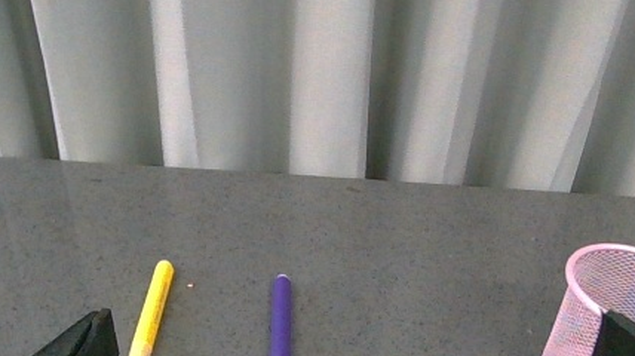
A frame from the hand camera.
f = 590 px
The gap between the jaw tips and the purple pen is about three hundred fifty-four millimetres.
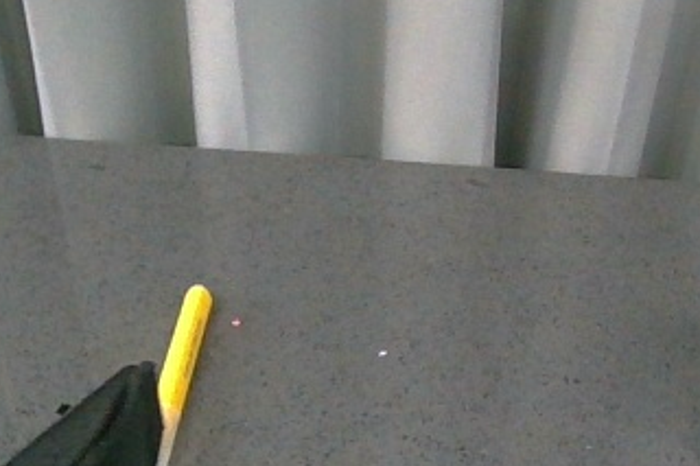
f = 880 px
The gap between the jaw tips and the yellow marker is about three hundred eighty-one millimetres.
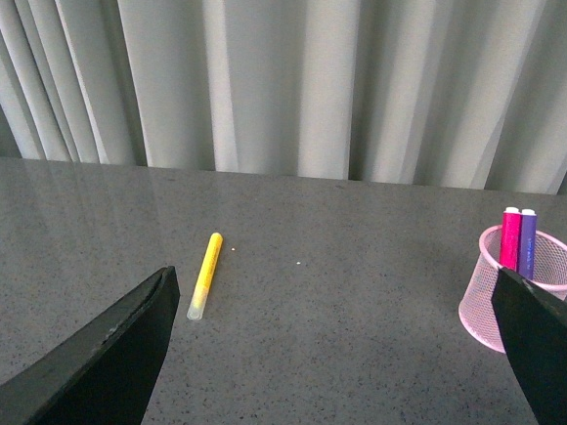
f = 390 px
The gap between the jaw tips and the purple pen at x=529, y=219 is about three hundred thirty-one millimetres.
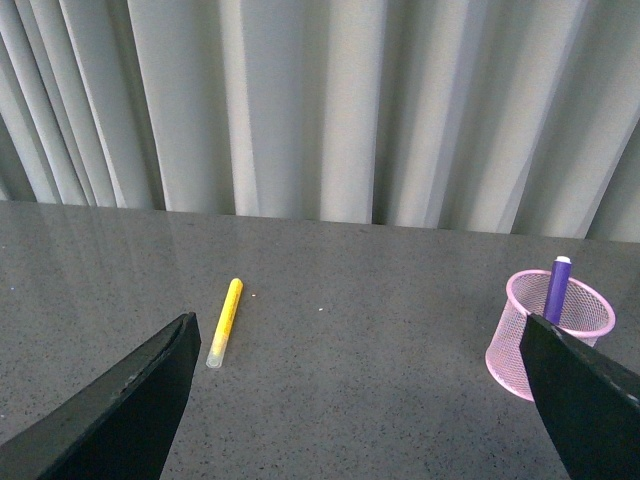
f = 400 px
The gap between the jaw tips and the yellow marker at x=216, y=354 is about three hundred forty millimetres.
